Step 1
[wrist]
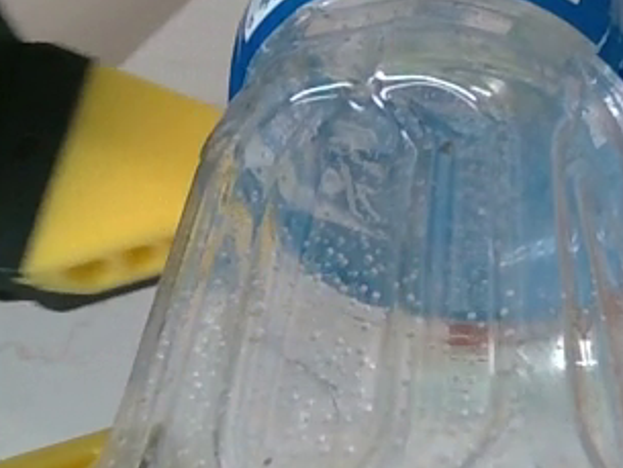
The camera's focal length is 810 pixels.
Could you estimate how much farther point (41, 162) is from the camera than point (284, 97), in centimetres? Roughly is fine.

11

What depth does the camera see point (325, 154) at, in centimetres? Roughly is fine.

8

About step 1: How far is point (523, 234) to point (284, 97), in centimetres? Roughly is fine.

3

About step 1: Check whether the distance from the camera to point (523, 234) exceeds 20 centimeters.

No

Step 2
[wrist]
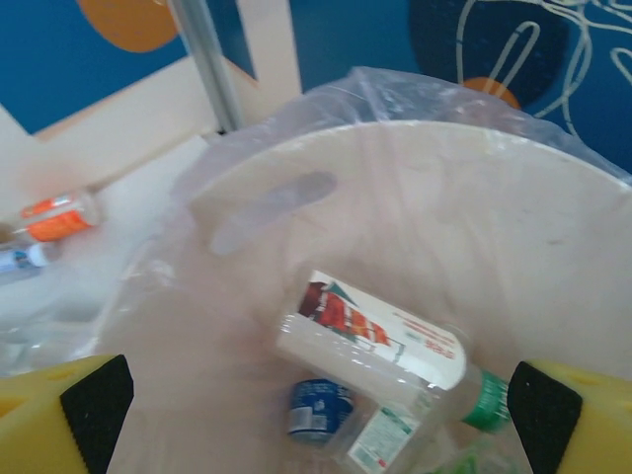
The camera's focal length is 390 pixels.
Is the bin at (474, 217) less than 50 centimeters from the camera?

Yes

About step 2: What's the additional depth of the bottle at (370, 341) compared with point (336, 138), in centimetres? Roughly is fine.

4

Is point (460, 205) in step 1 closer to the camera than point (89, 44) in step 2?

Yes

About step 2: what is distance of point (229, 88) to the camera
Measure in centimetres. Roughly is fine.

63

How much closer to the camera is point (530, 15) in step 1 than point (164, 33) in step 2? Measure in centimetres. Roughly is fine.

47

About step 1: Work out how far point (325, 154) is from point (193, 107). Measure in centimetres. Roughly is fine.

12

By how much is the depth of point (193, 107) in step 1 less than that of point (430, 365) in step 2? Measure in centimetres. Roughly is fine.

6

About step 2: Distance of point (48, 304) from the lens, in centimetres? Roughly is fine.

52

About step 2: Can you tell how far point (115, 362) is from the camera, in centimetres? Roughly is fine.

9

